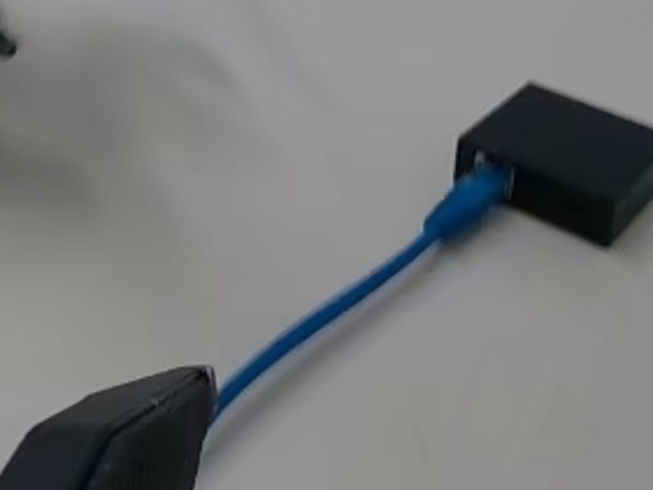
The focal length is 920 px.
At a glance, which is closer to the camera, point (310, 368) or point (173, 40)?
point (310, 368)

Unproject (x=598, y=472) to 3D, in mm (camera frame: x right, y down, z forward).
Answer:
(61, 51, 198)

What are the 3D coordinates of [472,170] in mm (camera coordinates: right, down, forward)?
(45, -22, 278)

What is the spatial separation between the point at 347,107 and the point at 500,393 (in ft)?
0.44

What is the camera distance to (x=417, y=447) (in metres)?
0.21

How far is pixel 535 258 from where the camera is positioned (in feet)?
0.84

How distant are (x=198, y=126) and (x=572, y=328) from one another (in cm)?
14.5

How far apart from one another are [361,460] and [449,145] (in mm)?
129

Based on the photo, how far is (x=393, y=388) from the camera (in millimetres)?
220

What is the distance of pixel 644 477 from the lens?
19.5 cm

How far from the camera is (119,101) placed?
0.33 metres

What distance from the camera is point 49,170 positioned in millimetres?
298

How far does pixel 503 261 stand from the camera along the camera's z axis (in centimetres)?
25.6

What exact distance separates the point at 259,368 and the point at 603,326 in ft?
0.29

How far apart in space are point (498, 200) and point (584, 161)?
0.03m

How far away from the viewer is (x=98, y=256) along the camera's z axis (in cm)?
26.5

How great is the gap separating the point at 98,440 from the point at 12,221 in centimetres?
21.6

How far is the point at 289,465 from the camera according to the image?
8.05 inches

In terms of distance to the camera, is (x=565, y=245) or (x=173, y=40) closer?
(x=565, y=245)

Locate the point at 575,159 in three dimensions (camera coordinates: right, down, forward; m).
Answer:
(0.074, -0.025, 0.268)
